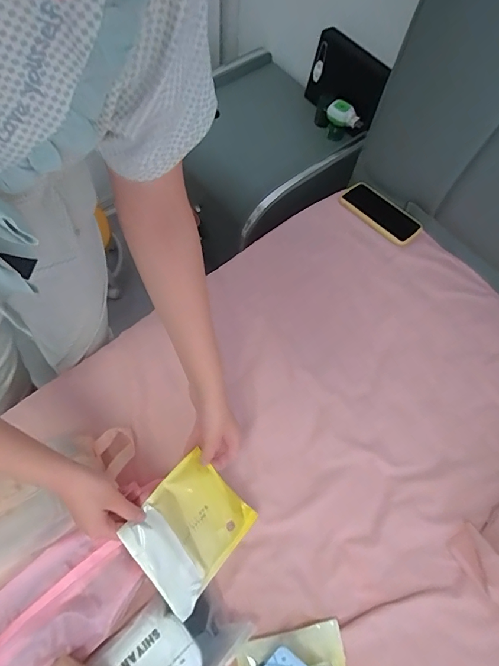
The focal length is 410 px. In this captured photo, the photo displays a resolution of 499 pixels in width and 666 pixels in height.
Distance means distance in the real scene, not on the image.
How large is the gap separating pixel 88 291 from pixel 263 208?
0.548m

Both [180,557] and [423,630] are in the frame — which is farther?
[423,630]

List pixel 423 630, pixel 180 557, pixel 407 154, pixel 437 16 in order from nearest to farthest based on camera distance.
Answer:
1. pixel 180 557
2. pixel 423 630
3. pixel 437 16
4. pixel 407 154

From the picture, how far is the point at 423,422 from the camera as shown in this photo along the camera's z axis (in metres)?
0.657

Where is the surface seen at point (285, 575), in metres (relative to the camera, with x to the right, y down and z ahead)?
(0.050, 0.336, 0.568)

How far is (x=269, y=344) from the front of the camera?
71.7 cm

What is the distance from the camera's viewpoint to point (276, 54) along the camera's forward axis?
46.48 inches

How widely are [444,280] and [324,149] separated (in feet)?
1.949

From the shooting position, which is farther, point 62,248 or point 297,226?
point 297,226

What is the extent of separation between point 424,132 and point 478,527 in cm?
67.2

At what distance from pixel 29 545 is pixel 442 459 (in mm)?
591

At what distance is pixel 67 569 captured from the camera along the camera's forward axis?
0.516 m

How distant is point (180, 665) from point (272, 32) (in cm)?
142.0

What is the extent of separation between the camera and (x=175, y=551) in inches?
19.45

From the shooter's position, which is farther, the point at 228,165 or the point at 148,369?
the point at 228,165

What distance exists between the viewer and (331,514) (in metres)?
0.606

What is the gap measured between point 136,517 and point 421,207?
767 millimetres

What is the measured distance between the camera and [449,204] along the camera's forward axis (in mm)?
799

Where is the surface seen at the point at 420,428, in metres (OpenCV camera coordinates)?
(0.272, 0.152, 0.653)

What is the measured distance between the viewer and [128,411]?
25.32 inches

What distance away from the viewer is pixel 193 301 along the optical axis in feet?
1.482

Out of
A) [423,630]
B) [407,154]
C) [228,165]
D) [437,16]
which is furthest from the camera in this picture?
[228,165]

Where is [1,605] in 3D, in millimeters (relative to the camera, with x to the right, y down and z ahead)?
(-298, 328, 492)
